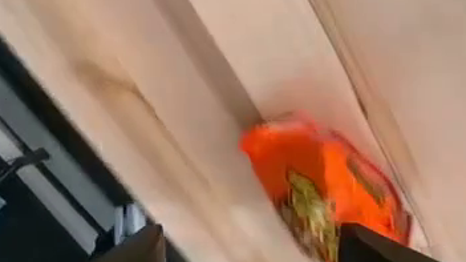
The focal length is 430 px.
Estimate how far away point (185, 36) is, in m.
0.153
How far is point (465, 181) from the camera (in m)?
0.145
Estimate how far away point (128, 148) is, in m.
0.205
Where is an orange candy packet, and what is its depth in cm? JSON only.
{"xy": [328, 188], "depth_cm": 14.2}
